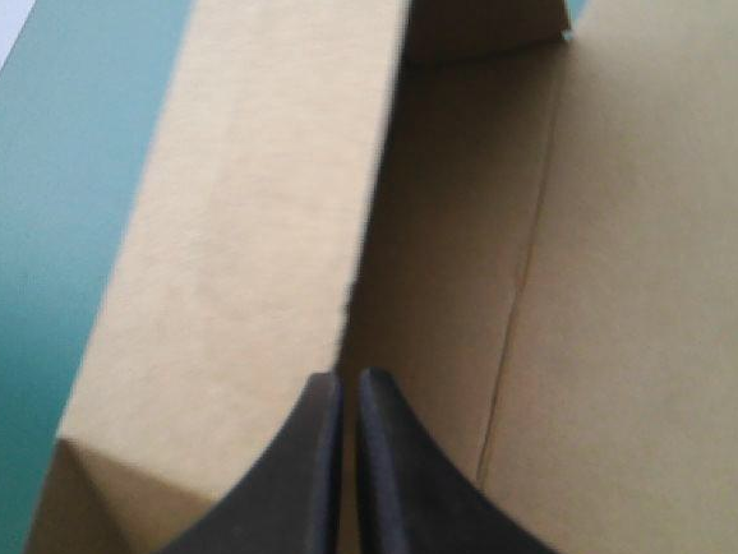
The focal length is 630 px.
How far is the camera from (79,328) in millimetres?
448

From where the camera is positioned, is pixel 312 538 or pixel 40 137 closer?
pixel 312 538

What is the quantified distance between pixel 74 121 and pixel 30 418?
24.0 centimetres

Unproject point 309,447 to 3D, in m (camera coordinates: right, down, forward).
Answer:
(-0.008, 0.024, 0.089)

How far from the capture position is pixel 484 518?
0.07m

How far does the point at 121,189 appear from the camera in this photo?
1.558 ft

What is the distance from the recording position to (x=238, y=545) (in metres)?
0.07

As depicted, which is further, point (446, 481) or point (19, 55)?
point (19, 55)

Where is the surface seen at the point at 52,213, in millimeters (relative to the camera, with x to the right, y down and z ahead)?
(-249, -50, 492)

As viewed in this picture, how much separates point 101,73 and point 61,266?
0.17 m

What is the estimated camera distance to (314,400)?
0.337 feet

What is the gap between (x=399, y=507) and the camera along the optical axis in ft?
0.25

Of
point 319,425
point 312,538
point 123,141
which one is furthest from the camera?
point 123,141

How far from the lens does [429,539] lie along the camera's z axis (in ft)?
0.22

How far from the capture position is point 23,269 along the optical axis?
483mm

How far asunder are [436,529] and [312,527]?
0.01 metres

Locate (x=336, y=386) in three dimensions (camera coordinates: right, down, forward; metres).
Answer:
(-0.006, 0.019, 0.110)

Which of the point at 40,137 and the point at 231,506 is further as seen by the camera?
the point at 40,137

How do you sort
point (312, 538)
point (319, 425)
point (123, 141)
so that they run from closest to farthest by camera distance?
point (312, 538) < point (319, 425) < point (123, 141)

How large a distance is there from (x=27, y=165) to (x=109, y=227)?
0.12 meters

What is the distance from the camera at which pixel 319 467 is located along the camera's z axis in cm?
8.4

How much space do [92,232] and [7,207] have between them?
100mm

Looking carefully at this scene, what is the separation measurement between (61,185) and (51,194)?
0.035 feet
